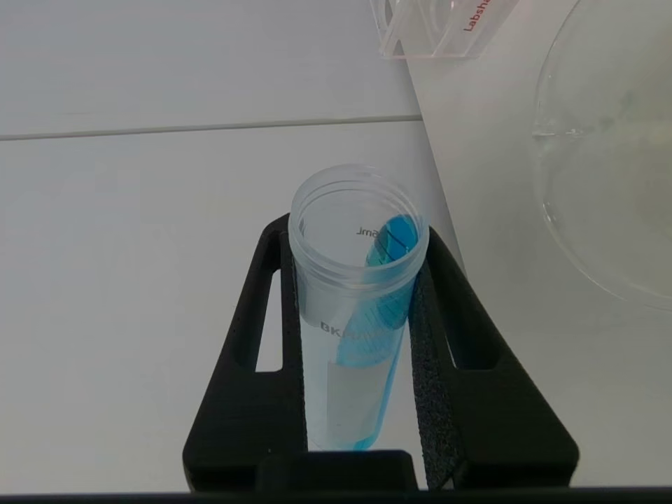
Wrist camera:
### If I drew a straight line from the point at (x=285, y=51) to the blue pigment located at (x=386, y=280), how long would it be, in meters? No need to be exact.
0.35 m

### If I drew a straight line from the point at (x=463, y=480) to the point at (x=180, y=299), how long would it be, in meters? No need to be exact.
0.28 m

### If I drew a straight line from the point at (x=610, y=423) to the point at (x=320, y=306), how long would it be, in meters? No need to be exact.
0.24 m

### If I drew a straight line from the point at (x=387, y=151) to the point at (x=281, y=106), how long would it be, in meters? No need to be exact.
0.10 m

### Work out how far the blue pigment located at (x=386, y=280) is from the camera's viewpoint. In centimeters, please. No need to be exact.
10 cm

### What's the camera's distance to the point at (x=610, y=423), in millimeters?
264 mm

